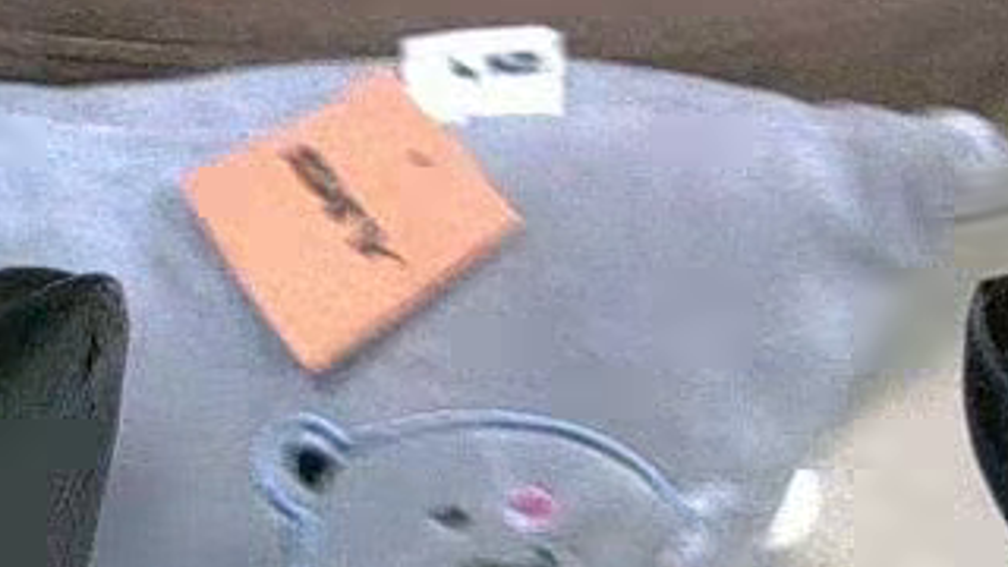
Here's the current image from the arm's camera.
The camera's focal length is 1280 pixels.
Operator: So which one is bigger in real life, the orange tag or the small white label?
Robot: the orange tag
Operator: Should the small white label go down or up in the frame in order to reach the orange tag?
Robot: down
